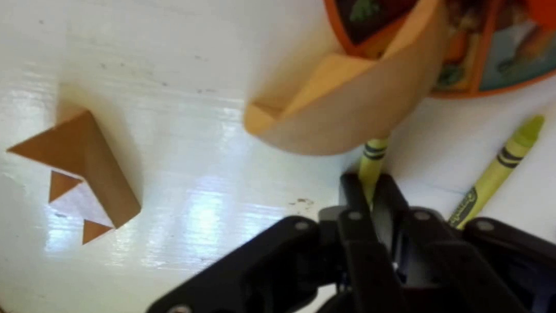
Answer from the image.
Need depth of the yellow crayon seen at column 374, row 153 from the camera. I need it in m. 0.146 m
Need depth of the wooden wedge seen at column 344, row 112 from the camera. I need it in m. 0.106 m
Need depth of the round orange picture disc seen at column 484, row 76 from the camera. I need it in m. 0.124 m
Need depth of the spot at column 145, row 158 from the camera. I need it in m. 0.162 m
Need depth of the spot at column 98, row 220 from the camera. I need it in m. 0.159 m
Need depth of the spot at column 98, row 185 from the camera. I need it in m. 0.149 m
